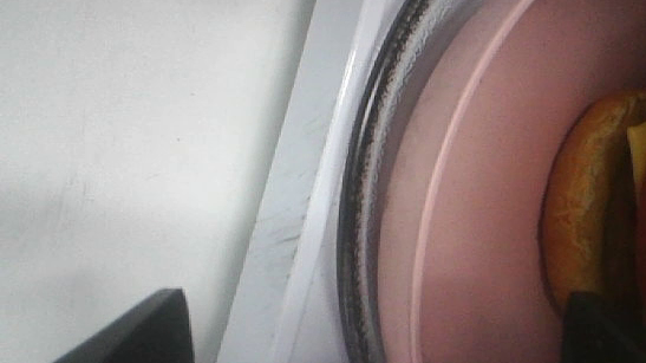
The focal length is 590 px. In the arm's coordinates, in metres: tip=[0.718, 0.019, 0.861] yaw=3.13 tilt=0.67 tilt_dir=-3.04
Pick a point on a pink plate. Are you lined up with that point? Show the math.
Pink plate: at (607, 17)
Going straight down, the gripper lands at: (175, 196)
Offset right in the image ≈ 0.152 m
Offset up in the image ≈ 0.060 m
Image right, in the arm's axes = (cos(yaw), sin(yaw)) = (cos(3.13), sin(3.13)) = (-1.000, 0.012)
Image up, in the arm's axes = (-sin(yaw), cos(yaw)) = (-0.012, -1.000)
Move = offset right * image right + offset up * image up = 0.152 * (-1.000, 0.012) + 0.060 * (-0.012, -1.000) = (-0.153, -0.058) m
Target = tip + move = (0.718, 0.019) + (-0.153, -0.058) = (0.565, -0.039) m
Length of the move = sqrt((-0.153)^2 + (-0.058)^2) = 0.164 m
Lined up (within 0.02 m)? 0.164 >= 0.02, so no
